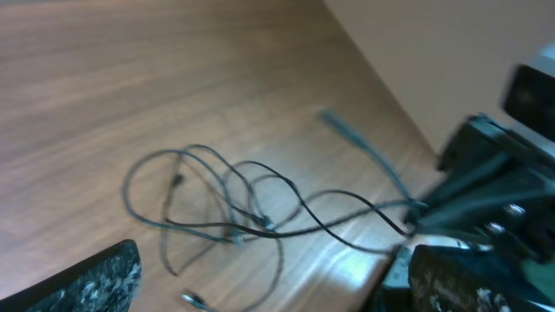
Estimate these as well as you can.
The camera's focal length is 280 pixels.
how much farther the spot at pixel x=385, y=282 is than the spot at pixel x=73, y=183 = 17.4cm
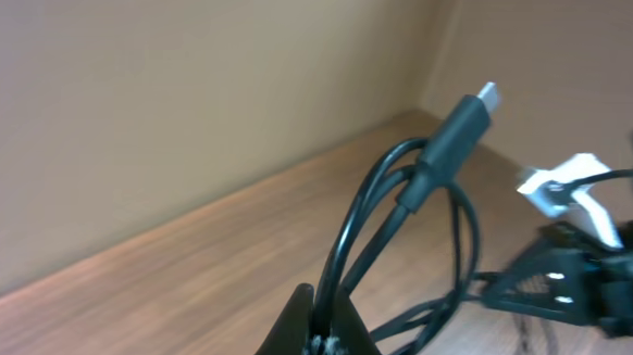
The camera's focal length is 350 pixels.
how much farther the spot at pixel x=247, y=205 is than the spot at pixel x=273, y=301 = 14.7cm
